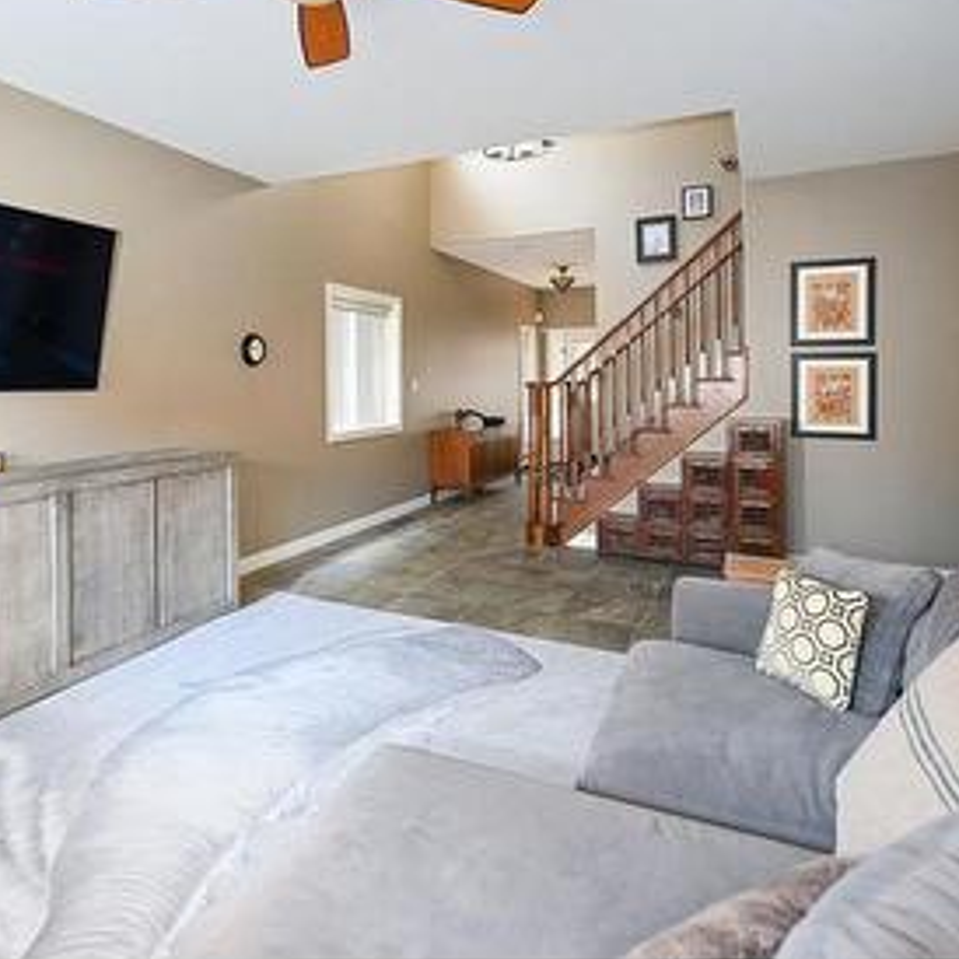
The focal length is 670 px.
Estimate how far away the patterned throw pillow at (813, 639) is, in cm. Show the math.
Endpoints: (826, 581), (801, 692)
True size ≈ 30.0 cm
Apparent size = √((826 - 801)² + (692 - 581)²) = 114 px
Depth = focal length × true size / apparent size = 670 × 30.0 / 114 = 176.3 cm
